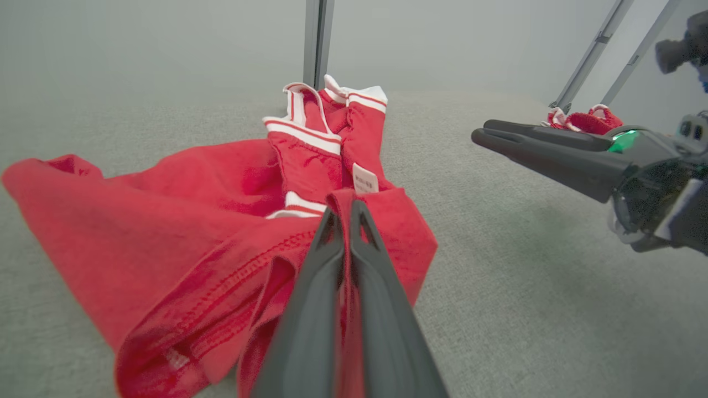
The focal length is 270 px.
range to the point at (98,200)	12.0 cm.
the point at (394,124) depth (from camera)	32.5 cm.
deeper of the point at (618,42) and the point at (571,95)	The point at (571,95).
